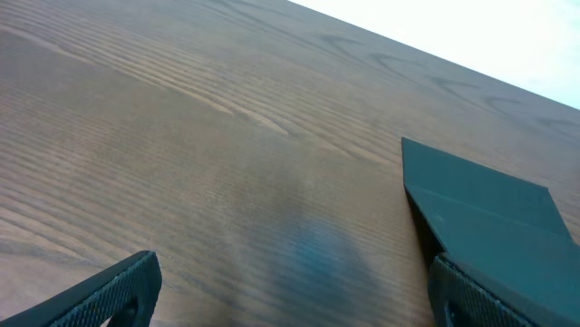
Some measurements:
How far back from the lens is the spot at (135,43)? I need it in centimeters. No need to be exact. It's 36 cm away.
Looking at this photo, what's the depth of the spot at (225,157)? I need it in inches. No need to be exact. About 11 in from the camera.
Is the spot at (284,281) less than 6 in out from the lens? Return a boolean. false
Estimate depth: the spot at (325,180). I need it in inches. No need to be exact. Around 11 in.
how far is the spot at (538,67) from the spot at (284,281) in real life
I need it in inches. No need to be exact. Around 25 in, point to point.
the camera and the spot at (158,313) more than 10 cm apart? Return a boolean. true
